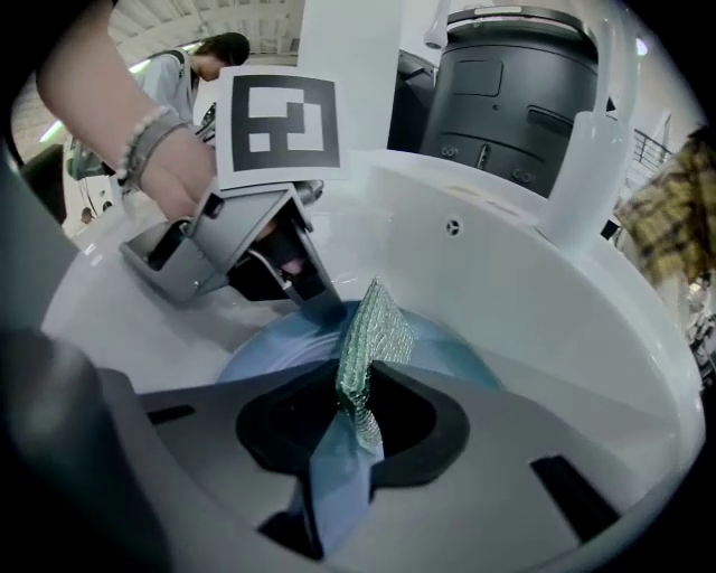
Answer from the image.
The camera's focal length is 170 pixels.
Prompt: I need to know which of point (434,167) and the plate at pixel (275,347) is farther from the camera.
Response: point (434,167)

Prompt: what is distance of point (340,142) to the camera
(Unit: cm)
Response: about 7.2 cm

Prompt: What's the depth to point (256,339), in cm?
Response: about 12.2 cm

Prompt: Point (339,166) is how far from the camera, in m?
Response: about 0.076 m

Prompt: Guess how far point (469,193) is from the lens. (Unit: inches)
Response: about 6.6 in

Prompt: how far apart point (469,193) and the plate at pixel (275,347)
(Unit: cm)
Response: about 26.4 cm

